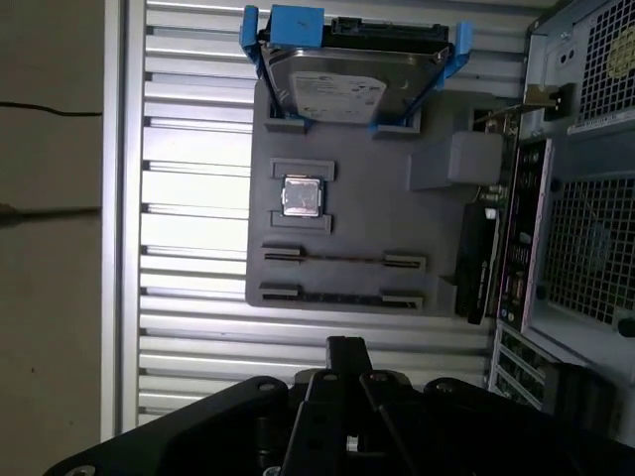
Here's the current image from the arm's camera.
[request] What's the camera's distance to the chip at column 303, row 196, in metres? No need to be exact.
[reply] 0.34 metres.
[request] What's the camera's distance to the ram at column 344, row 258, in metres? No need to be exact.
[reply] 0.36 metres.
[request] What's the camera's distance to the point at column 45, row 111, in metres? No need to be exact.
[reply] 1.15 metres.
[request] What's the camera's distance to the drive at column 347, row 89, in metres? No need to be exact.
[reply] 0.25 metres.
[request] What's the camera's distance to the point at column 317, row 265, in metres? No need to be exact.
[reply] 0.36 metres.
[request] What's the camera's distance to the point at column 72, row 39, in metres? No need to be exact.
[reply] 1.12 metres.
